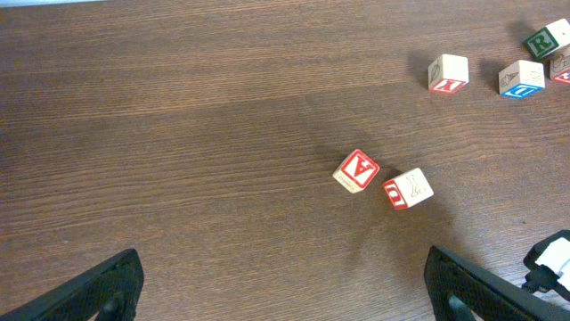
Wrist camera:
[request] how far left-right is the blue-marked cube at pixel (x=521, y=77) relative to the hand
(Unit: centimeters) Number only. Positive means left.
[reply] -26.7
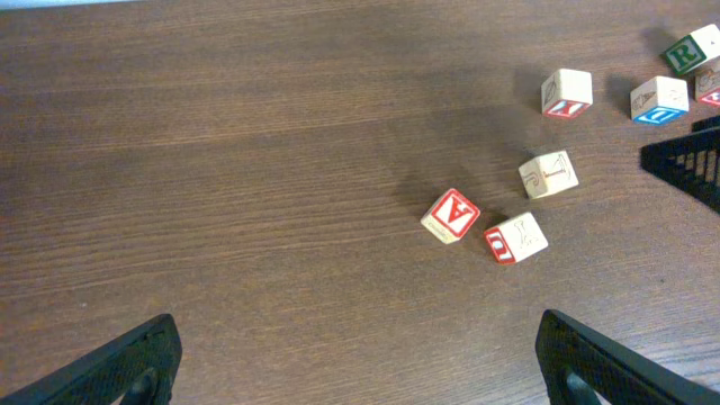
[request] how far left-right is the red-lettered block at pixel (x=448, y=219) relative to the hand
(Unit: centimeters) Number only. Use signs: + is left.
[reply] -6.7
